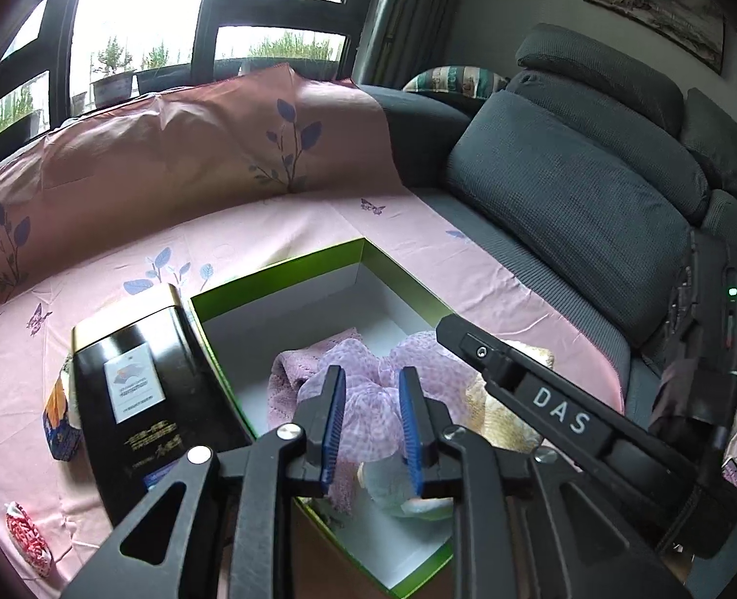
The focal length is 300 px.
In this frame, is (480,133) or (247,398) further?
(480,133)

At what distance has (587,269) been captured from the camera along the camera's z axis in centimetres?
52.2

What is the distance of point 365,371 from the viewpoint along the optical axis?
19.9 centimetres

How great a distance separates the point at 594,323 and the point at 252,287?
24.48 inches

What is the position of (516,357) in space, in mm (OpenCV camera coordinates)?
(49, 19, 90)

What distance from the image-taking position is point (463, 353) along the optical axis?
13.8 cm

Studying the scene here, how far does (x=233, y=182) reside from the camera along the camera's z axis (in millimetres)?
464

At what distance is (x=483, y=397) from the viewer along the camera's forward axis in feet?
0.535

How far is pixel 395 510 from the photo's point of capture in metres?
0.166

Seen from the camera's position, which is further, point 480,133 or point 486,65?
point 486,65

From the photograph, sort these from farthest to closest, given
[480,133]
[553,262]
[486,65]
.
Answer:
[486,65] → [480,133] → [553,262]

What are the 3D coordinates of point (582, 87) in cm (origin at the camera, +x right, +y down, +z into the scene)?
(61.8, -62.1, 53.3)

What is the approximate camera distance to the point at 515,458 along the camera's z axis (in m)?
0.066

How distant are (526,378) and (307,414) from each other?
0.231 ft

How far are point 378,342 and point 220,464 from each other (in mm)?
265

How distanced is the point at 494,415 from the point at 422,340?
71 millimetres

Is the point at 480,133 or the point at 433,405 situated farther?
the point at 480,133

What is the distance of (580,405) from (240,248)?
41.5 centimetres

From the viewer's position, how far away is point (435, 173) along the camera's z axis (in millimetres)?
740

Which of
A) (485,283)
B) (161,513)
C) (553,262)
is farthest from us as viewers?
(553,262)

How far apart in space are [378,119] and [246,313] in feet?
1.765

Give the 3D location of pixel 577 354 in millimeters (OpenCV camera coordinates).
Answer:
(341, 89, 396)

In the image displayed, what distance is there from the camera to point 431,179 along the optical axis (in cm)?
73.9
